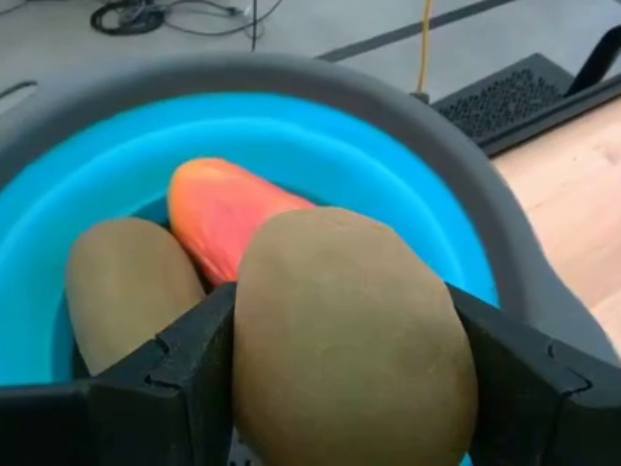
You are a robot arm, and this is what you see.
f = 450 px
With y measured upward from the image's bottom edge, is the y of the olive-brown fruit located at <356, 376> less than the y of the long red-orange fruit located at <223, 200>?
yes
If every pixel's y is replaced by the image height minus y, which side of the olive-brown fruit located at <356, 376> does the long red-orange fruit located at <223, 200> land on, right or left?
left
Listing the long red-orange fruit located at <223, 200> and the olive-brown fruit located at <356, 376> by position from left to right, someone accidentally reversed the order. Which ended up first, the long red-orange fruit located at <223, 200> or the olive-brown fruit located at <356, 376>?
the olive-brown fruit
